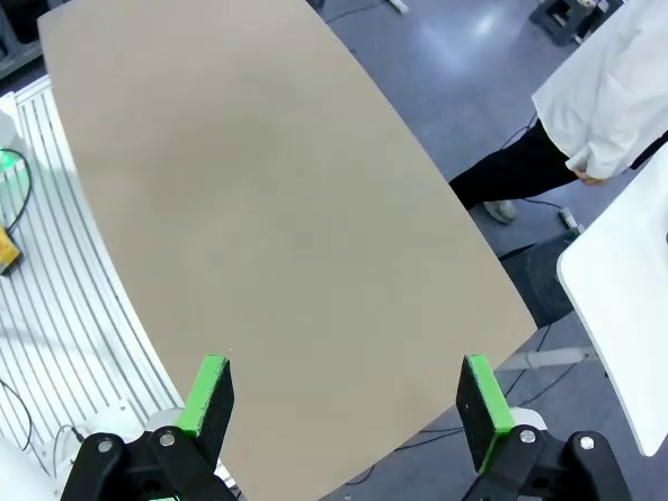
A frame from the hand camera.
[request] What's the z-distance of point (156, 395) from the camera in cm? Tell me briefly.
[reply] 67.1 centimeters or so.
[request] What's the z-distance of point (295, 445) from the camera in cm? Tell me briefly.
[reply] 57.0 centimeters or so.
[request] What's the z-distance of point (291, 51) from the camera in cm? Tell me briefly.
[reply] 77.9 centimeters or so.
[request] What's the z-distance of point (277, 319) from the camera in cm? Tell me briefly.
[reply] 62.1 centimeters or so.
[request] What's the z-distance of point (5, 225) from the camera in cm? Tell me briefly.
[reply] 68.4 centimeters or so.
